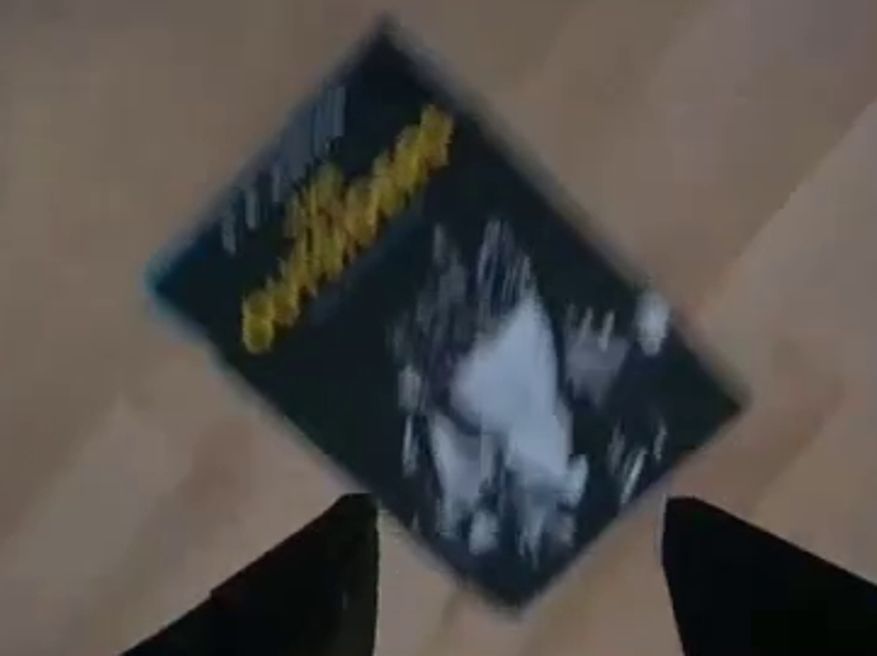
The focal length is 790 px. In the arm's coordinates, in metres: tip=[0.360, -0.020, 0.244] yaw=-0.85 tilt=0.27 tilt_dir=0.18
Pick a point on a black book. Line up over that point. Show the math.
Black book: at (387, 280)
Going straight down, the gripper lands at: (398, 379)
Error right in the picture ≈ -0.003 m
Error up in the picture ≈ 0.040 m
Picture right, in the arm's axes = (cos(yaw), sin(yaw)) = (cos(-0.85), sin(-0.85)) = (0.660, -0.751)
Picture up, in the arm's axes = (-sin(yaw), cos(yaw)) = (0.751, 0.660)
Move = error right * picture right + error up * picture up = -0.003 * (0.660, -0.751) + 0.040 * (0.751, 0.660) = (0.028, 0.029) m
Target = tip + move = (0.360, -0.020) + (0.028, 0.029) = (0.388, 0.009) m
Distance to move = sqrt(0.028^2 + 0.029^2) = 0.040 m
Lined up already (within 0.02 m)? 0.040 >= 0.02, so no
